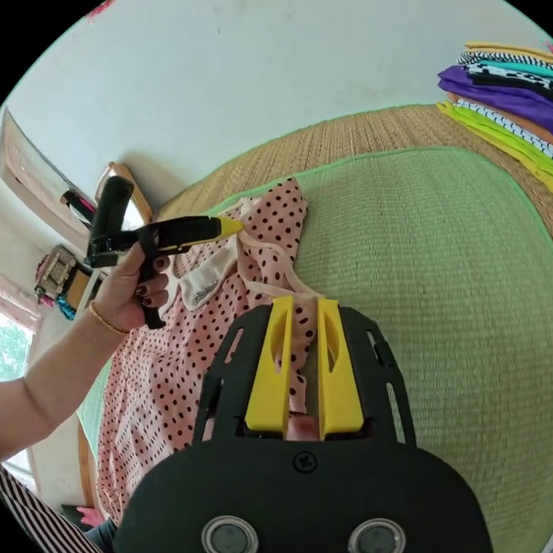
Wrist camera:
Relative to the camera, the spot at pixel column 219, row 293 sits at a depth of 0.302 meters.
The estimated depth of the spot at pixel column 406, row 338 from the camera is 0.140 meters.
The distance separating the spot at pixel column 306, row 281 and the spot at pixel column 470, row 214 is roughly 0.215 meters.
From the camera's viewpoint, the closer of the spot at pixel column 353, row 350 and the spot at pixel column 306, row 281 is the spot at pixel column 353, row 350.
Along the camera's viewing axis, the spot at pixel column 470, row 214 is 0.162 meters out.
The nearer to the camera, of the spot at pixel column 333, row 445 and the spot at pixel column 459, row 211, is the spot at pixel column 333, row 445.
